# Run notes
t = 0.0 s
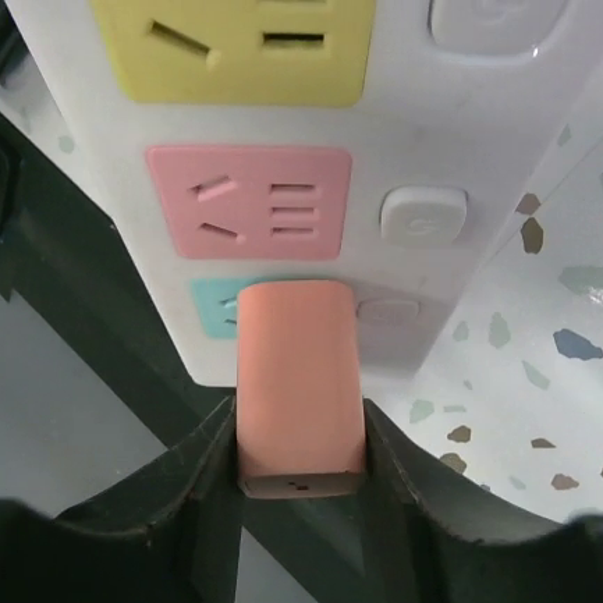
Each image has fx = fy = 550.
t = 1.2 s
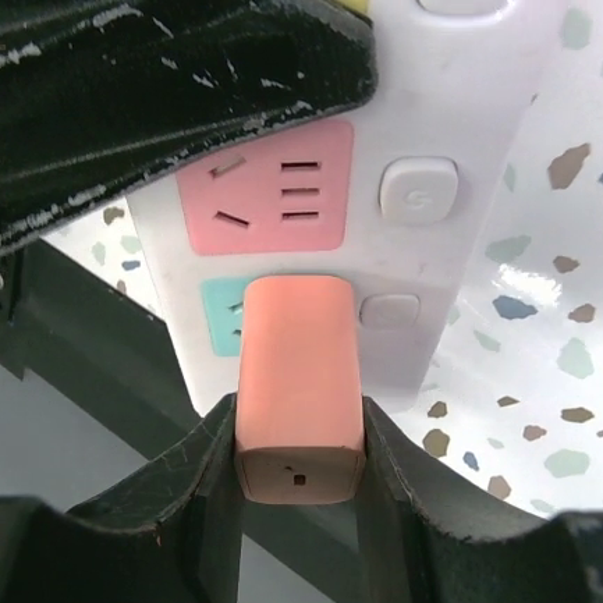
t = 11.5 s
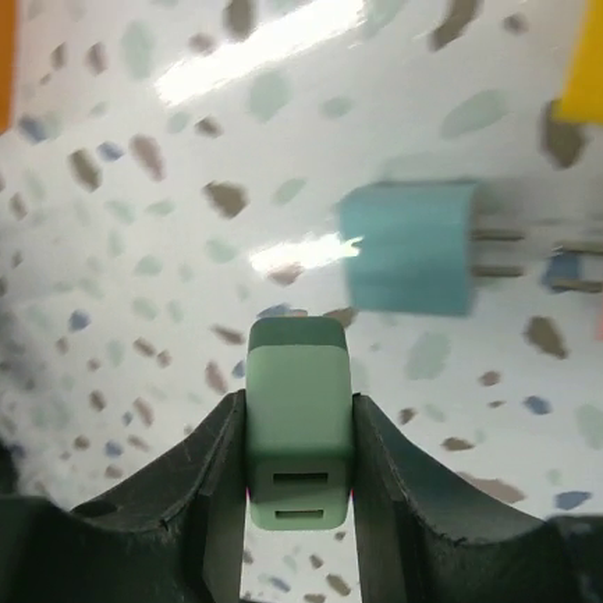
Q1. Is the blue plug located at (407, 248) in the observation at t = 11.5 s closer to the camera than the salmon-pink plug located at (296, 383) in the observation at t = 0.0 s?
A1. no

